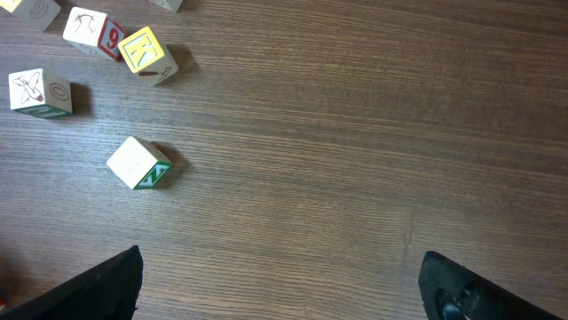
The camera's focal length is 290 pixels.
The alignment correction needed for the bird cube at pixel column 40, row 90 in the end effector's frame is 19.3 centimetres to the left and 2.7 centimetres up.
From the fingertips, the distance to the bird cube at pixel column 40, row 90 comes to 24.9 centimetres.
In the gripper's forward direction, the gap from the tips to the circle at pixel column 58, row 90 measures 17.1 centimetres.
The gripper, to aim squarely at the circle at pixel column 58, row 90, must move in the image up.
